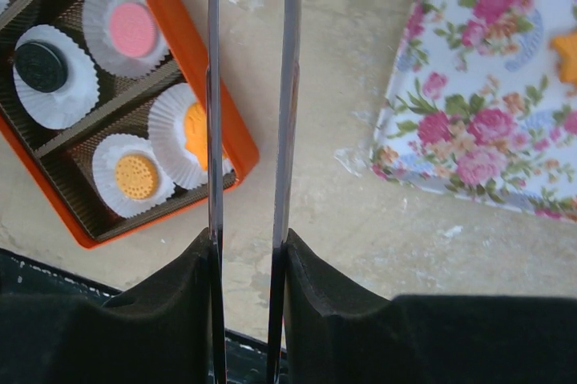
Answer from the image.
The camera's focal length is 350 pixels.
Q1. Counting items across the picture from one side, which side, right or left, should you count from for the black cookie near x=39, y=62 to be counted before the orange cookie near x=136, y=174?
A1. left

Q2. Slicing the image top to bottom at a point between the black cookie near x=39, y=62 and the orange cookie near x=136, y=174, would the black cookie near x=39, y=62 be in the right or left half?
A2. left

